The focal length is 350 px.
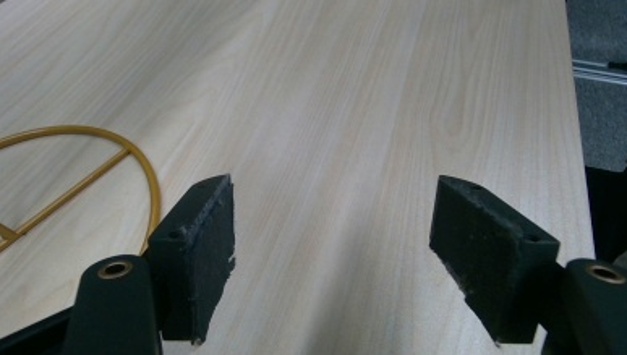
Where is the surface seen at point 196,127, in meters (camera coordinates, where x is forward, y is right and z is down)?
(0.227, -0.076, -0.033)

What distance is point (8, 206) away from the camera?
0.197 m

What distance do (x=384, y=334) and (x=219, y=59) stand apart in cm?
22.0

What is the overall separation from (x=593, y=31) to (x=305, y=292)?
1748mm

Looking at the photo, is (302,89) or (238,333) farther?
(302,89)

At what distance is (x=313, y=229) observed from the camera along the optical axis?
0.183m

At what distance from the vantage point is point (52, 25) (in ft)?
0.990

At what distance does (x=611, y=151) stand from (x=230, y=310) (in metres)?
1.271

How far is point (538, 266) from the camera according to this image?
7.1 centimetres

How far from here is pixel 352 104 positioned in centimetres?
23.4

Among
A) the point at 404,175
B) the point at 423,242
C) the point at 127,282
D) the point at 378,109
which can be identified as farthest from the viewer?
the point at 378,109

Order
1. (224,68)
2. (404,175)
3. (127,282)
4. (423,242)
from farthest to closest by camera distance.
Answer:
1. (224,68)
2. (404,175)
3. (423,242)
4. (127,282)

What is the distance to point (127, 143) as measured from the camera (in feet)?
0.711

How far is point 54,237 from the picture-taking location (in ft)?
0.605

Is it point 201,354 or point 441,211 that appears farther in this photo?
point 201,354

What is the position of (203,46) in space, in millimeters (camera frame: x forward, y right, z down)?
(275, -87, -104)

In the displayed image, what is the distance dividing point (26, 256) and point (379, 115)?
215 mm

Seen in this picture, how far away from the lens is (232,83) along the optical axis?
9.83 inches

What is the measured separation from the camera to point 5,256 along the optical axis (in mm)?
179

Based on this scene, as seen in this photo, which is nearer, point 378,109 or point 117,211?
point 117,211

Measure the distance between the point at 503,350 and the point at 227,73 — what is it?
0.232 m

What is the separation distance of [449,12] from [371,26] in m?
0.067

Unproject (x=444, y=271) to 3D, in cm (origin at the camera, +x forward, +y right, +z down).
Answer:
(16.9, 6.2, 4.5)
